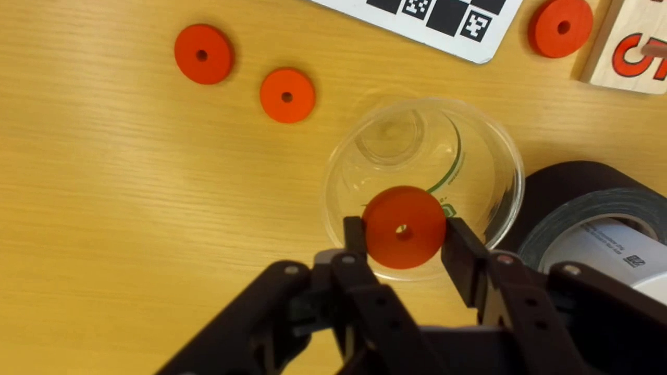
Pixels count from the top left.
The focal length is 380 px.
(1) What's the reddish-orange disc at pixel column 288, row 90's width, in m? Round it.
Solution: I'd put it at 0.04 meters.
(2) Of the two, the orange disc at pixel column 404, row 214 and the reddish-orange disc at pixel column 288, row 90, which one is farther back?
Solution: The reddish-orange disc, I'd say.
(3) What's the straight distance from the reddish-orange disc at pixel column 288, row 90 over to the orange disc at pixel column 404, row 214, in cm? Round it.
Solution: Roughly 14 centimeters.
